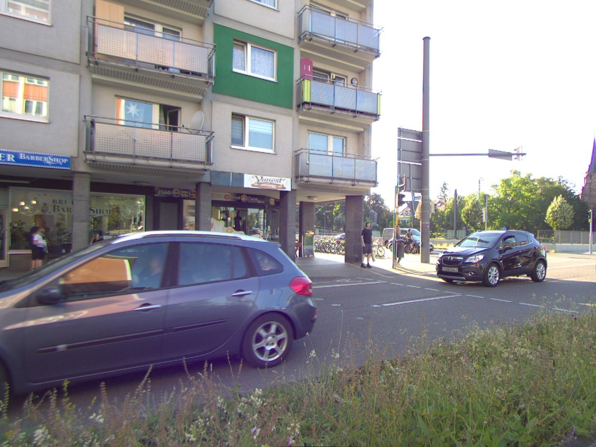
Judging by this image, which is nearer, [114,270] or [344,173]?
[114,270]

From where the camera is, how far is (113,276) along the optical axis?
348 cm

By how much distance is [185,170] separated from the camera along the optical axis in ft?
42.8

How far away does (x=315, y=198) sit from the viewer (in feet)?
69.0

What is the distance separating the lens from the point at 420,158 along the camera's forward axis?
19.2 m

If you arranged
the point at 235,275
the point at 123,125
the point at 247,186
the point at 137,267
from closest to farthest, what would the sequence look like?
the point at 137,267 → the point at 235,275 → the point at 123,125 → the point at 247,186

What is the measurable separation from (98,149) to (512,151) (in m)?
22.1

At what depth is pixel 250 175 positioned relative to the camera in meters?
14.4

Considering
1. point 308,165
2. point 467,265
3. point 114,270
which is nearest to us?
point 114,270

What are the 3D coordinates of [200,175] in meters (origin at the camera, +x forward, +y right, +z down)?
(13.53, -3.52, -1.67)

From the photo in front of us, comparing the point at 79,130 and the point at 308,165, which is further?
the point at 308,165

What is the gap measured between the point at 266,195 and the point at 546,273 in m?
12.8

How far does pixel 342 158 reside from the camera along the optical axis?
50.4ft

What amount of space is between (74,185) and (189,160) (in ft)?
11.4

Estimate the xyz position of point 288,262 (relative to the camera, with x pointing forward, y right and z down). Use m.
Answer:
(4.42, -0.11, 0.46)

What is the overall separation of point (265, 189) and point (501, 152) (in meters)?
15.1

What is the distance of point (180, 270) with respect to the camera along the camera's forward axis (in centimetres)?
428

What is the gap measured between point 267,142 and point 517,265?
10.2 m

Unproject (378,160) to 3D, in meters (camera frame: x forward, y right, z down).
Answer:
(16.09, 3.57, -2.68)

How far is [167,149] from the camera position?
1307 centimetres

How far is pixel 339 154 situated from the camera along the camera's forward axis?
17.4 meters

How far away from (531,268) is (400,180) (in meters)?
6.22

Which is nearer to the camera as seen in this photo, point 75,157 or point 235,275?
point 235,275
